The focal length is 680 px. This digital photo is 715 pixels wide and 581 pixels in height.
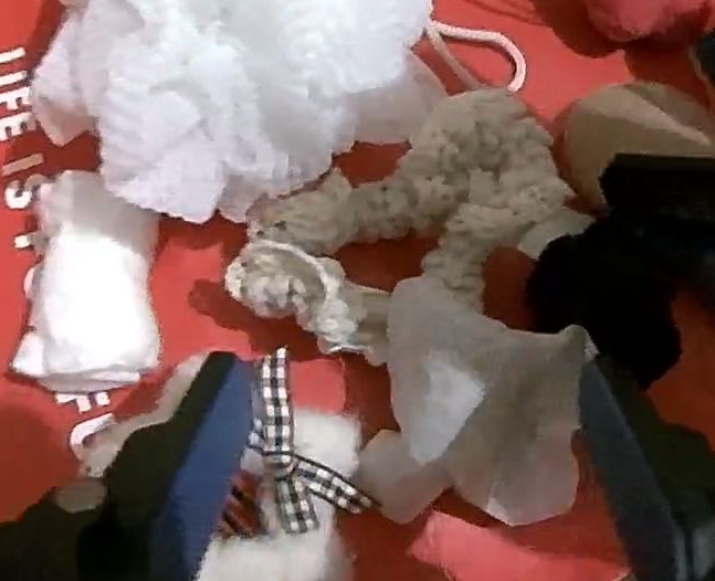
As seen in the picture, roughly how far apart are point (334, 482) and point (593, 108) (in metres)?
0.126

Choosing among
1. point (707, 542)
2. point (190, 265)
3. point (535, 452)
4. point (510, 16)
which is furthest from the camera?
point (510, 16)

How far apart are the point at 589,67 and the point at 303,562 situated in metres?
0.172

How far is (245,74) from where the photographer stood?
0.123m

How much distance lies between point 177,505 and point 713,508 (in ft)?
0.226

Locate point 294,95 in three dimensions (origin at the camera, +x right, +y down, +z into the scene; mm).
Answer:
(-12, -37, 125)

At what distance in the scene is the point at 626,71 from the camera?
0.680 ft

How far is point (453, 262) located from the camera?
15.2 cm

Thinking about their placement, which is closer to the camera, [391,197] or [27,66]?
[391,197]

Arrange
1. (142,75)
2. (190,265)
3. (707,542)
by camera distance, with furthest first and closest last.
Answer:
(190,265)
(142,75)
(707,542)

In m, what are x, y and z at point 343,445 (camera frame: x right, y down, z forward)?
(-0.003, 0.034, 0.144)

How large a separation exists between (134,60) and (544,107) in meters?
0.127

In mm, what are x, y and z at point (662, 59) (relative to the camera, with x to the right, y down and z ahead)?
(107, -79, 210)

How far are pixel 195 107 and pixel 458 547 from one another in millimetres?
112

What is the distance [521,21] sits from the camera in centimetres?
20.8

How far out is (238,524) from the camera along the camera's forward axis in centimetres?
13.9

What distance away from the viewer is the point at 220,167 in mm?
132

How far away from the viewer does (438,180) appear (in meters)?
0.145

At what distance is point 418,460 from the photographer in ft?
0.435

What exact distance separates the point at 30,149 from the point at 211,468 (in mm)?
117

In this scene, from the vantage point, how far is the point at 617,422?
0.319 ft

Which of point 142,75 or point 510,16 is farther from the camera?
point 510,16

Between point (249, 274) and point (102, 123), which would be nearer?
point (102, 123)
